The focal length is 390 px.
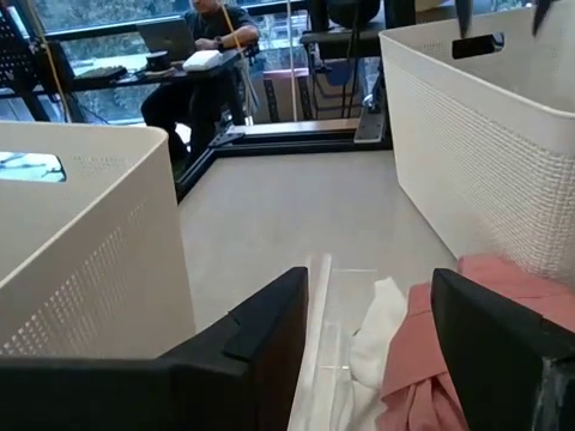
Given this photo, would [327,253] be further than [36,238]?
Yes

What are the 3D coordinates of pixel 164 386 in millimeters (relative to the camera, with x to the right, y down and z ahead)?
(-11, 15, 35)

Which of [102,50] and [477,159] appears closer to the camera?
[477,159]

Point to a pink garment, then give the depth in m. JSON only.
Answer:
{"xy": [419, 356], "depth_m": 0.242}

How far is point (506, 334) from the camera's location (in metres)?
0.063

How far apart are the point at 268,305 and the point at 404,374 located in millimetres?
201

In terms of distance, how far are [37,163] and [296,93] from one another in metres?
2.810

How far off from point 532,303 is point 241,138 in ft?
2.248

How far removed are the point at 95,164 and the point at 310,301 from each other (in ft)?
0.789

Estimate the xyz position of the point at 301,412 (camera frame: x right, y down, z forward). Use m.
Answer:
(0.011, 0.158, 0.309)

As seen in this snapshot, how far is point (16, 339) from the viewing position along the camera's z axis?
18.3cm

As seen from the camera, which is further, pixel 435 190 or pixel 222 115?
pixel 222 115

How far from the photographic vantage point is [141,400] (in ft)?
0.117

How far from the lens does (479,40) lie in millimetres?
517

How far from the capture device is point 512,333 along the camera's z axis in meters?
0.063

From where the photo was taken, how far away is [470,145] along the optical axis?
0.309 m

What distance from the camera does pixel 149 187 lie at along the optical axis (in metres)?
0.272

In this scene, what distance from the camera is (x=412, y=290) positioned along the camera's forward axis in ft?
0.970
